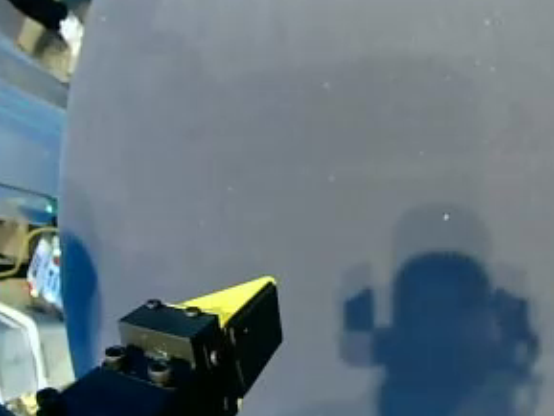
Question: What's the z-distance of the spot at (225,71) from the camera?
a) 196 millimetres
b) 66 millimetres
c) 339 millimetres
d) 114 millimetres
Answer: c

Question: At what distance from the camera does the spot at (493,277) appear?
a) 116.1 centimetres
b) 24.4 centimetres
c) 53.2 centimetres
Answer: b

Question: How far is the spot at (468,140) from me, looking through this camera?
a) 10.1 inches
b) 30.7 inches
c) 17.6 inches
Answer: a

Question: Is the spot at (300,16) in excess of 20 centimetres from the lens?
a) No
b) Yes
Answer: b

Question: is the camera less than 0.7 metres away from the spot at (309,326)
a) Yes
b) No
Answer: a

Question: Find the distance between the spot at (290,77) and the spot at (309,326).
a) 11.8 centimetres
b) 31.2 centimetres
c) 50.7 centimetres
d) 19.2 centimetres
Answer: d

